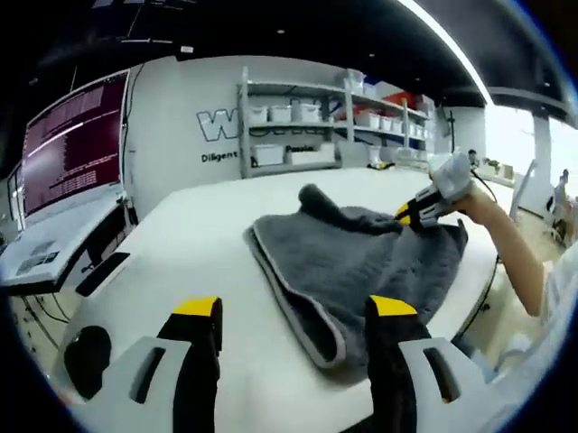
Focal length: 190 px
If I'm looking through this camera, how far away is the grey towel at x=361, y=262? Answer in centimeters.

That's 24 centimeters.

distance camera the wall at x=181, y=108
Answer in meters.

The camera is 2.02 meters from the wall at x=181, y=108.

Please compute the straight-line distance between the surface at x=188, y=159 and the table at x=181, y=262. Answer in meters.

About 2.53 meters, straight-line.

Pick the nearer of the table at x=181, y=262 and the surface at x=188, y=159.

The table at x=181, y=262.

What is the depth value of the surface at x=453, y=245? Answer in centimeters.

The camera is 22 centimeters from the surface at x=453, y=245.

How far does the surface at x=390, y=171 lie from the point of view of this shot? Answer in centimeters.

Roughly 121 centimeters from the viewpoint.

